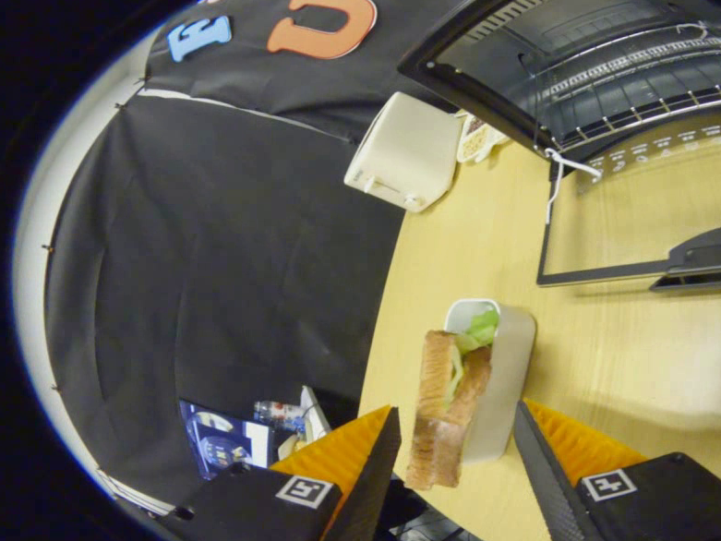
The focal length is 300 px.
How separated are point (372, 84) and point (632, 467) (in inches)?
34.54

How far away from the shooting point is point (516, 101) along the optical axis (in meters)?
0.174

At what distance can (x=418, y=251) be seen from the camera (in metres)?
0.446

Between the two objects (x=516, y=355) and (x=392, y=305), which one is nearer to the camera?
(x=516, y=355)

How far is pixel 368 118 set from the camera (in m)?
0.790

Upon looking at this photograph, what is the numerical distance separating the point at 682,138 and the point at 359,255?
3.119 feet

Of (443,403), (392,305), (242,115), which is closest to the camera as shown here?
(443,403)

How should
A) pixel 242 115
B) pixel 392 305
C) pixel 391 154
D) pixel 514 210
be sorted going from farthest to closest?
pixel 242 115, pixel 392 305, pixel 391 154, pixel 514 210

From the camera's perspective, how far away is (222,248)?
0.943 metres

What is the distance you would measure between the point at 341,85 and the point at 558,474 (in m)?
0.913

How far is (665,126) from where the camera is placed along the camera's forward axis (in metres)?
0.112

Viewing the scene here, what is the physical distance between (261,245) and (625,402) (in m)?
0.996

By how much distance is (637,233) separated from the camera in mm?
132

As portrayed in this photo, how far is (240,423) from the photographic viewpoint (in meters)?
0.878

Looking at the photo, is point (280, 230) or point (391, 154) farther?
point (280, 230)

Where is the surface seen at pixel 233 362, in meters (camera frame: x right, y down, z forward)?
(-0.475, 0.342, 0.963)

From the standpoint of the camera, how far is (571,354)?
0.157 m

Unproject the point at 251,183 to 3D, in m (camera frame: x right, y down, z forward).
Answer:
(-0.385, -0.330, 0.935)

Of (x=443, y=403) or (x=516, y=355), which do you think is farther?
(x=516, y=355)

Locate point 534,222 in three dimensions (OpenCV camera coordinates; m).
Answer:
(0.150, -0.053, 0.232)

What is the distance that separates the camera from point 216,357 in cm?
95.1

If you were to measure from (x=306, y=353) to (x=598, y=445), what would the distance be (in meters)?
1.017

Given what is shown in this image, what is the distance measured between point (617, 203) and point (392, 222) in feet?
2.931
